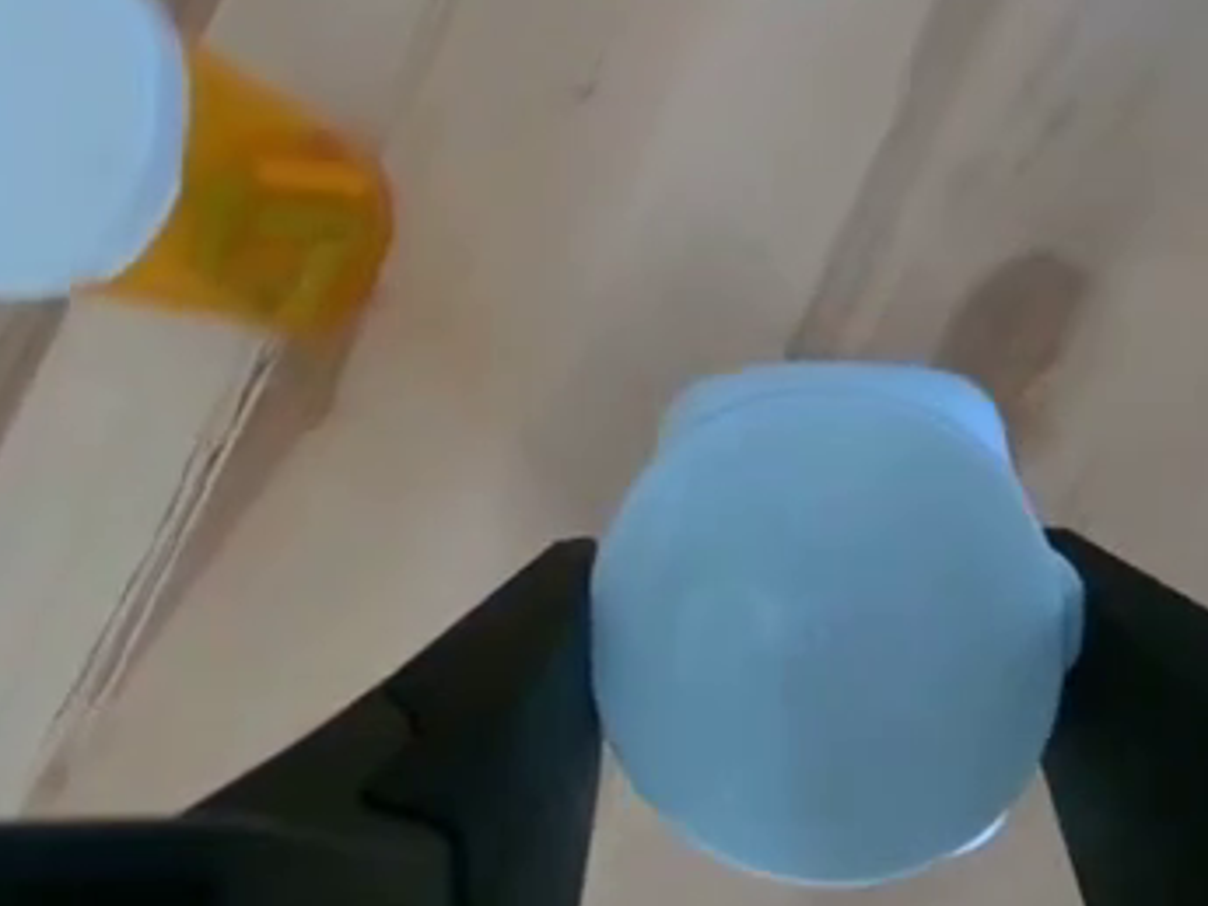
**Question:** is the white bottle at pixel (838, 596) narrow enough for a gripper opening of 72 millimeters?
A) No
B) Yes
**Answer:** B

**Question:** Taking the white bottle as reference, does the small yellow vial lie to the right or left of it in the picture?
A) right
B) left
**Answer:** B

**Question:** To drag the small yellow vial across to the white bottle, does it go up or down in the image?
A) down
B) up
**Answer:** A

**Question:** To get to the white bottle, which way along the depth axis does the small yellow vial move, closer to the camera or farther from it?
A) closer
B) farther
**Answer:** A

